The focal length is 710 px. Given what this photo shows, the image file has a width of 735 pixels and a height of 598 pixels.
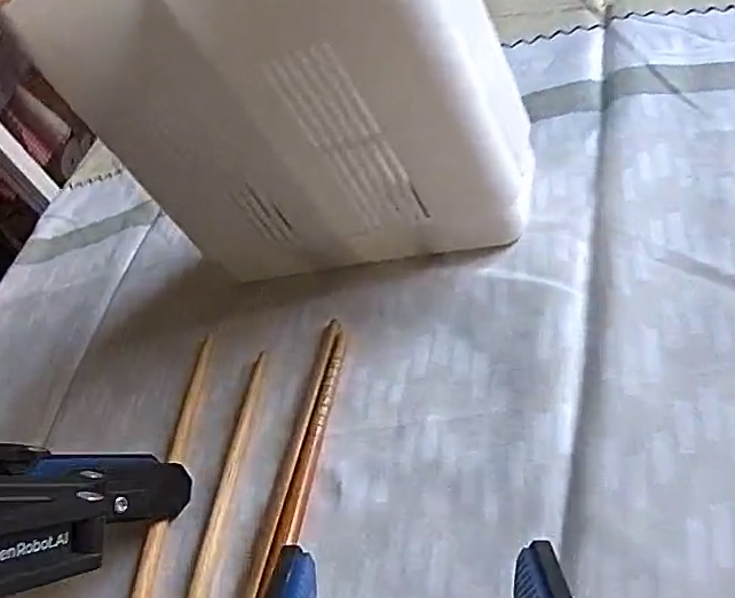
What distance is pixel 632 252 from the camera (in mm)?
220

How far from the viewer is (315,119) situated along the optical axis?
21.8cm

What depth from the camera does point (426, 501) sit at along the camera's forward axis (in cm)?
19.6

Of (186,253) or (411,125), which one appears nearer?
(411,125)

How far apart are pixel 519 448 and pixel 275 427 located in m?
0.089

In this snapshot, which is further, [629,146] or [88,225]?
[88,225]

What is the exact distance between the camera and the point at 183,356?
0.293m

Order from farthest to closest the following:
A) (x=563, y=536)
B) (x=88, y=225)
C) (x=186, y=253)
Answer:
1. (x=88, y=225)
2. (x=186, y=253)
3. (x=563, y=536)

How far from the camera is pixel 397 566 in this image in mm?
186

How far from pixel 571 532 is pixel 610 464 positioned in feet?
0.070

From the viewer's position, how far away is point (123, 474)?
0.679ft

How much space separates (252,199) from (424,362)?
0.286 feet

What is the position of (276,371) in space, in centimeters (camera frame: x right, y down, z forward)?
(-3.4, 2.7, 26.0)

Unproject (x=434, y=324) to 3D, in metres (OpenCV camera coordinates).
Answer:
(0.023, 0.009, 0.238)

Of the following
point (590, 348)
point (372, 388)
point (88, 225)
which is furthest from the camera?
point (88, 225)

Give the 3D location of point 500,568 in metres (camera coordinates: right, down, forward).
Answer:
(0.035, 0.070, 0.173)

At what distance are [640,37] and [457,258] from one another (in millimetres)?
149

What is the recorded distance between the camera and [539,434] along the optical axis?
0.193 meters

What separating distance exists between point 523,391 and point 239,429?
10.1 cm

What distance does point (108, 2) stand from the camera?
0.191 m

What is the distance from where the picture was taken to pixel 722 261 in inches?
7.92

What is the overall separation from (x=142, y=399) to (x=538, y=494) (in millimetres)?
178

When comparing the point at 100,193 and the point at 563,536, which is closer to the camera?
the point at 563,536
